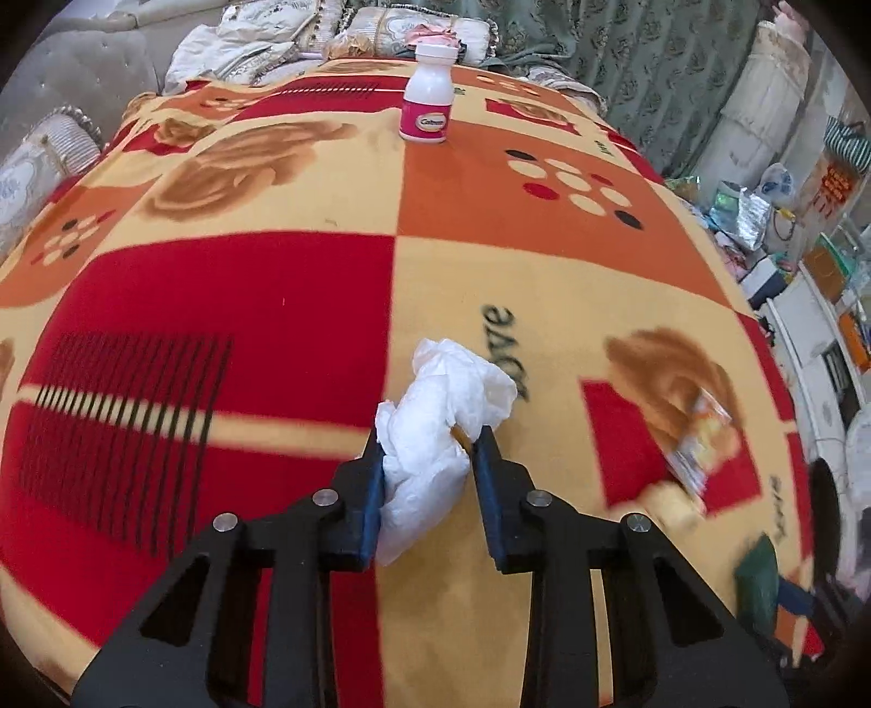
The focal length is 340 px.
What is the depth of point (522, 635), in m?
0.095
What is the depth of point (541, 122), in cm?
40.5
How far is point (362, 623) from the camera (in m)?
0.092
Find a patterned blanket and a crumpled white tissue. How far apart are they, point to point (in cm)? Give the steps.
Patterned blanket: pixel (273, 305), depth: about 15.9 cm
Crumpled white tissue: pixel (436, 431), depth: about 10.0 cm
Offset in the image plane: about 9.6 cm
Depth offset = 15.9 - 10.0 = 5.9 cm
Straight-line distance = sqrt(offset in the image plane^2 + depth offset^2) = sqrt(9.6^2 + 5.9^2) = 11.3 cm
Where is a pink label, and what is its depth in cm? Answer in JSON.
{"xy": [428, 104], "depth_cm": 25.4}
